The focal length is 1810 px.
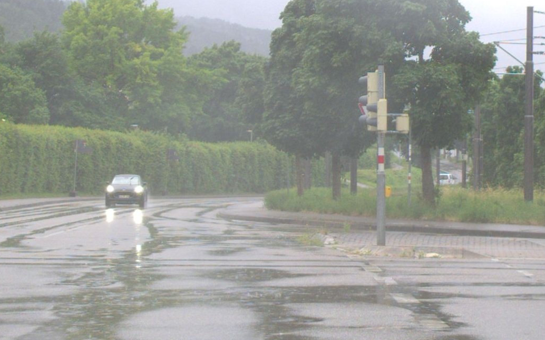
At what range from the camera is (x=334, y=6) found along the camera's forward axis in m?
63.1

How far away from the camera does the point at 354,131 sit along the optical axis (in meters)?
62.2

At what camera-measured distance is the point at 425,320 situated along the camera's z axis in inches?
691

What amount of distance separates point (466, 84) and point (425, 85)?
1.17 meters

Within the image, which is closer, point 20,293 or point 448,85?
point 20,293

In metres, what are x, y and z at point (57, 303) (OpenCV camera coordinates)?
(-2.25, 1.39, 18.91)

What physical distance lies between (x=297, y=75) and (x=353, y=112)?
1004cm

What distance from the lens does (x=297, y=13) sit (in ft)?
211

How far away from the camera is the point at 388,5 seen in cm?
5205

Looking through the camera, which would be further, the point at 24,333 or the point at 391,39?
the point at 391,39

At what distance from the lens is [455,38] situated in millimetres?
51446

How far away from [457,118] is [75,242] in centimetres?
2045

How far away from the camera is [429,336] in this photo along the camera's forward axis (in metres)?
15.8

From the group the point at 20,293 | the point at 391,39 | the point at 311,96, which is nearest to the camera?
the point at 20,293

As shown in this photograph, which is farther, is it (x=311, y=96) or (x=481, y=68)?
(x=311, y=96)

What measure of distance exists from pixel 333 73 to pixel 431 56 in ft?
11.4

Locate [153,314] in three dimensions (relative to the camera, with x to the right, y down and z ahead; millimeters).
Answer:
(-1181, 1420, 17830)

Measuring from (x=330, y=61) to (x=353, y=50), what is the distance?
773 millimetres

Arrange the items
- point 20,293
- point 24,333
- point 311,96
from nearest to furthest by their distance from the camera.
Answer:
point 24,333 → point 20,293 → point 311,96

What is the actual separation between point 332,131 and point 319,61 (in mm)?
8537

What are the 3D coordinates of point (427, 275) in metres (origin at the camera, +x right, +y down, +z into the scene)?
(2.11, 1.42, 24.71)

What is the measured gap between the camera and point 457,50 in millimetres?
54853

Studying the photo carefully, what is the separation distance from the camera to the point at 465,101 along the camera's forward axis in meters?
50.8
